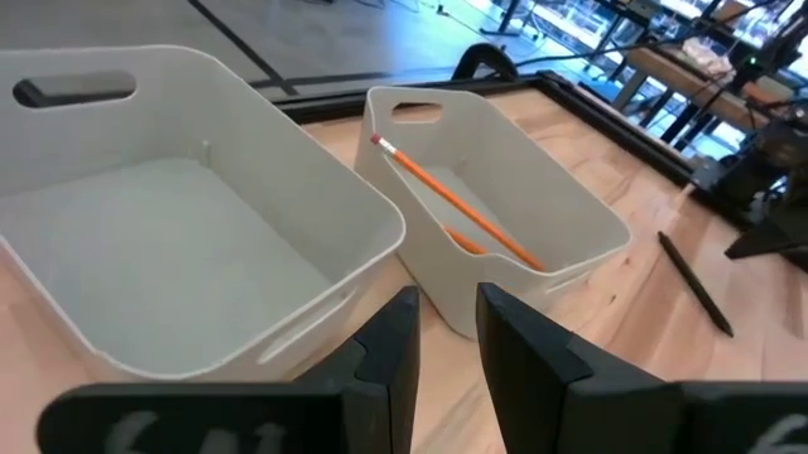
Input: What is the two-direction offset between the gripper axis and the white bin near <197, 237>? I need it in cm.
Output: left: 14.3 cm / down: 3.5 cm
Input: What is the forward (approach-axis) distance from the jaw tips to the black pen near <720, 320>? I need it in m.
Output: approximately 0.251 m
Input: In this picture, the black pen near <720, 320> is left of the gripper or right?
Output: right
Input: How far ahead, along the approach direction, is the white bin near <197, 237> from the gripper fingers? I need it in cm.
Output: approximately 14.1 cm
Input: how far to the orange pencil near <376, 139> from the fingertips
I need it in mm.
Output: approximately 203 mm
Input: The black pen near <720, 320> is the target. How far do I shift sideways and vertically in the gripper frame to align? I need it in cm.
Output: right: 29.7 cm / down: 16.5 cm
